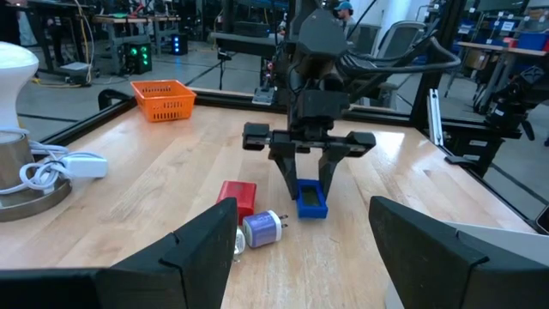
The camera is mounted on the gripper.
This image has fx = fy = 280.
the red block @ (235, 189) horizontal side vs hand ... Left
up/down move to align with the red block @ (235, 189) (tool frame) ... Down: 100 millimetres
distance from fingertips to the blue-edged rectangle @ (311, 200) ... 245 millimetres
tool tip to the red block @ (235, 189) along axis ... 216 millimetres
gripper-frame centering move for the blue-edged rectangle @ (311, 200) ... Right: 33 millimetres, then down: 114 millimetres
